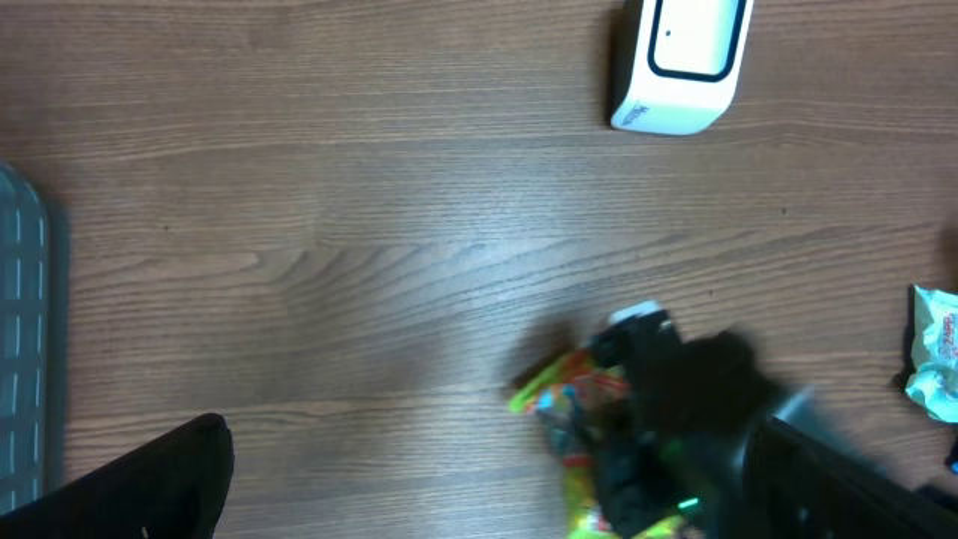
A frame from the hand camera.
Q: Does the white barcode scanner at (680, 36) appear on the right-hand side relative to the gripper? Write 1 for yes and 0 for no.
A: 1
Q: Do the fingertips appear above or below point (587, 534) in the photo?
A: In the photo, the fingertips are above point (587, 534).
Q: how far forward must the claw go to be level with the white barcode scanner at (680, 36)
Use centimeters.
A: 34.7cm in the pointing direction.
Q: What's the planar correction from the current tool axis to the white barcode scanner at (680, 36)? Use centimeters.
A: Shift 15.4cm to the right and 7.1cm up.
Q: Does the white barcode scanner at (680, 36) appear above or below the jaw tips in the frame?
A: The white barcode scanner at (680, 36) appears above the jaw tips in the frame.
